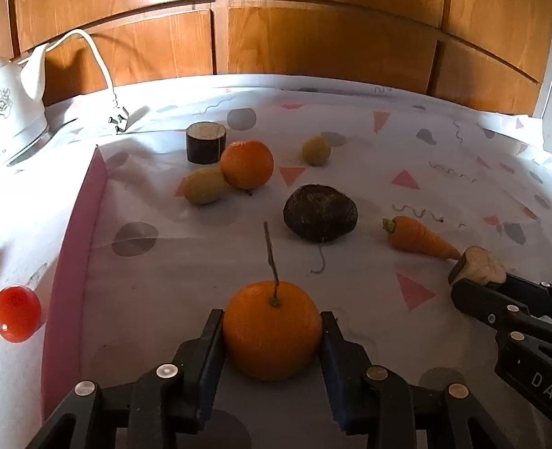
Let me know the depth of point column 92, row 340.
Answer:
Approx. 10.4 cm.
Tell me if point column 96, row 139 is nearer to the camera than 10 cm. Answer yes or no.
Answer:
No.
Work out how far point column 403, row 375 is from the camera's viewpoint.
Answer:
Approx. 10.4 cm.
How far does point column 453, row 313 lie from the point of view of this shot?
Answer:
Approx. 13.1 cm.
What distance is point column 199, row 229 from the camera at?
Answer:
Approx. 16.8 cm.
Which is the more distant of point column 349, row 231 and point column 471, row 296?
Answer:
Point column 349, row 231.
